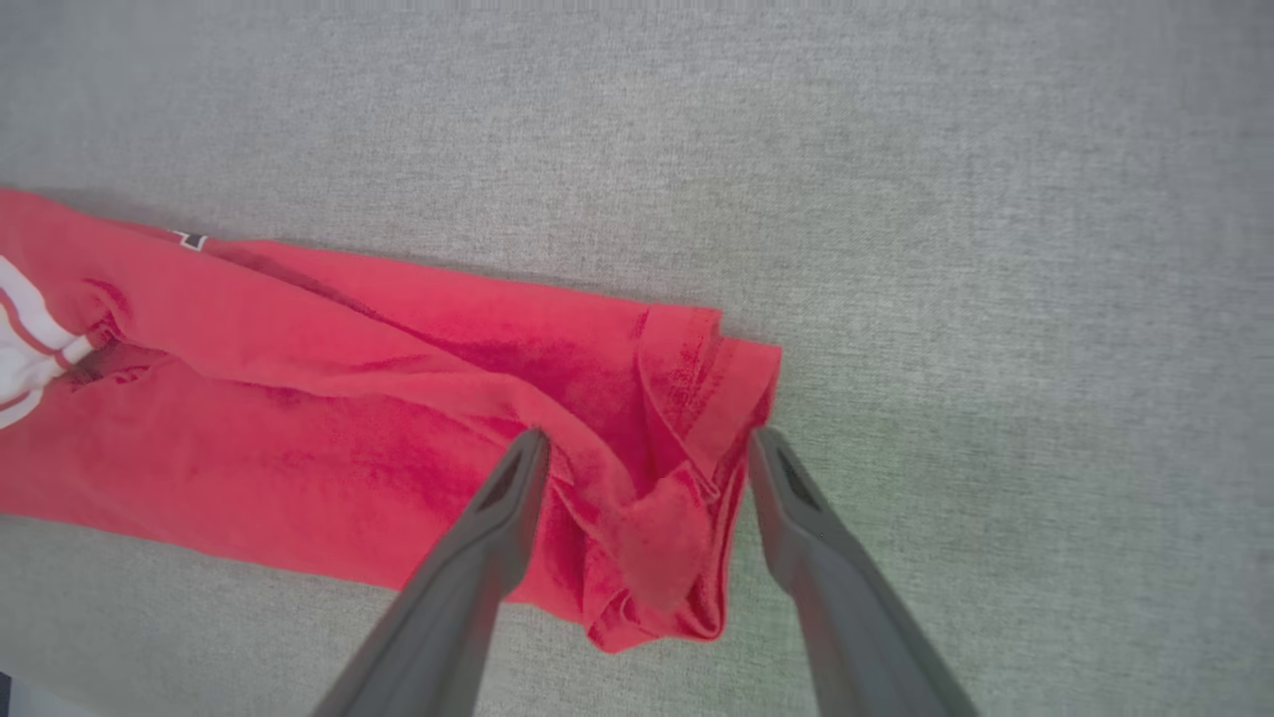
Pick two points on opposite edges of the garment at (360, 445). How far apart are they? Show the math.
True span ≈ 10.6 cm
Opposite edges: (338, 578), (393, 260)
Apparent span = √((393 − 338)² + (578 − 260)²) = 323 px
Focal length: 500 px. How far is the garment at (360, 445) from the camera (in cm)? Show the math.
Depth = focal length × true span / apparent span = 500 × 10.6 / 323 = 16.4 cm
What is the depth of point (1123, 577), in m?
0.126
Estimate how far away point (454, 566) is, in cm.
7.2
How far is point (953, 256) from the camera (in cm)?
14.6
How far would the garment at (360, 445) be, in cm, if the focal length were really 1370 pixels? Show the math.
Depth = focal length × true span / apparent span = 1370 × 10.6 / 323 = 45.0 cm
